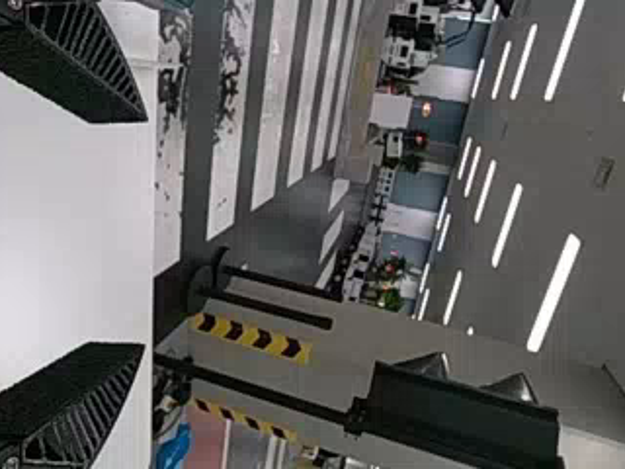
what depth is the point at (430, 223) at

14.90 m

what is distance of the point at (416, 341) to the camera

2.89 m

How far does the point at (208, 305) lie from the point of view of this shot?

2.82 m

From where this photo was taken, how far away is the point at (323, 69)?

4.50 m

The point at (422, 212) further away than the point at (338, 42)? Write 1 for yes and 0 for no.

1

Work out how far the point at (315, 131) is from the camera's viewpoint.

4.84 m

